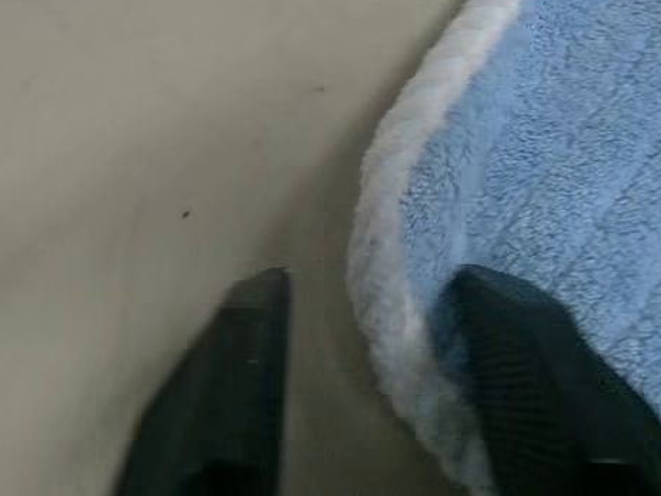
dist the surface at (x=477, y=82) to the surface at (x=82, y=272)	90mm
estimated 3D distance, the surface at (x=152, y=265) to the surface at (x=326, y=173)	41mm
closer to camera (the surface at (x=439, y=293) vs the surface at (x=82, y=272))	the surface at (x=439, y=293)
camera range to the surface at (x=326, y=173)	114mm
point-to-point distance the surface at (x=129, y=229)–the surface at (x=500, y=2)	89mm
